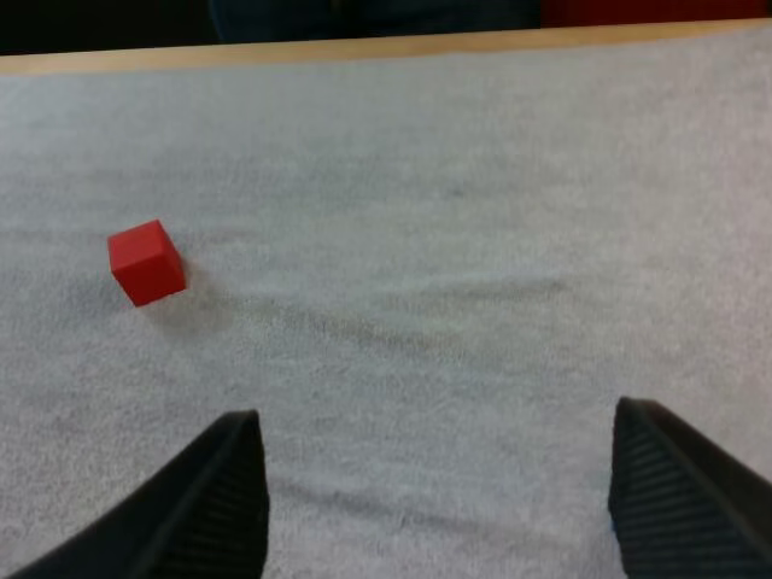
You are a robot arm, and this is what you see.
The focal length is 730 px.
Prompt: Width across the red cube near x=146, y=264, please. Answer in centimetres. Return JSON.
Response: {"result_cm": 4.6}

